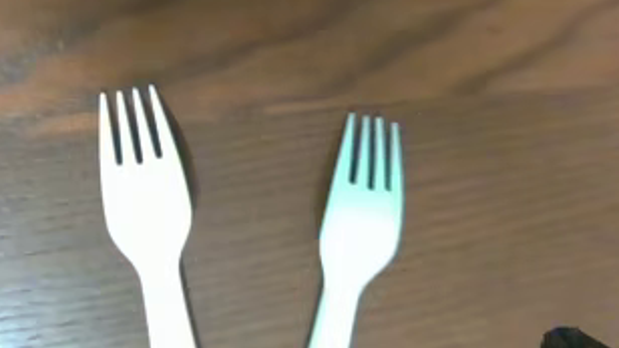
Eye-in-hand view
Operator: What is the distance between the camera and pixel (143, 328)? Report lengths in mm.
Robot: approx. 209 mm
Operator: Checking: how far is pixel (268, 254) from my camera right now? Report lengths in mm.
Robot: approx. 218 mm
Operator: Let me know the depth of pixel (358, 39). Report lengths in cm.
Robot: approx. 21.9 cm
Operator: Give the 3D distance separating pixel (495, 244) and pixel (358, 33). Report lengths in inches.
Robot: approx. 3.5 in
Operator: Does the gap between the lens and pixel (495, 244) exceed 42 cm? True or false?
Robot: false
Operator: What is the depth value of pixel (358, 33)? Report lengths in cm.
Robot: approx. 21.9 cm
